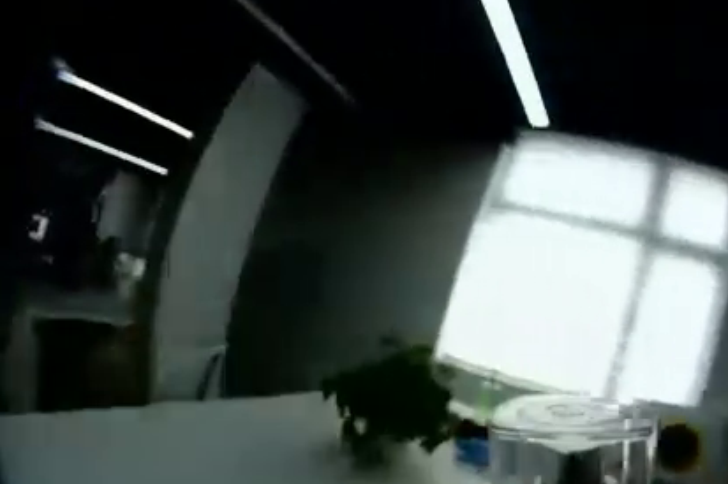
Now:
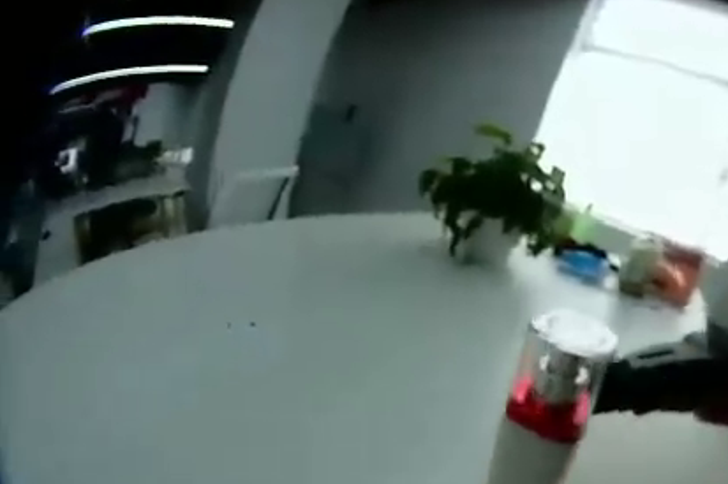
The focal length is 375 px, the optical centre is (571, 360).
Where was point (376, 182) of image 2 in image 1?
[305, 337]
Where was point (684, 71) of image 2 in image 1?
[585, 222]
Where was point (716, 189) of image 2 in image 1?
[620, 339]
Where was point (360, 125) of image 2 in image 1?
[292, 276]
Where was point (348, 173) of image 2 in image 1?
[280, 324]
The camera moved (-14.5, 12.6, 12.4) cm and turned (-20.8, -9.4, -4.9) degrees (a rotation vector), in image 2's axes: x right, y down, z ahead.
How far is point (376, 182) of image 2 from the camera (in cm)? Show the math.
Match in image 1: (305, 337)
Lens distortion: too large to triangulate
Depth by eye ≈ 244.8 cm
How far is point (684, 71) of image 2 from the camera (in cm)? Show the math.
Match in image 1: (585, 222)
Lens distortion: too large to triangulate
Depth by eye ≈ 175.3 cm
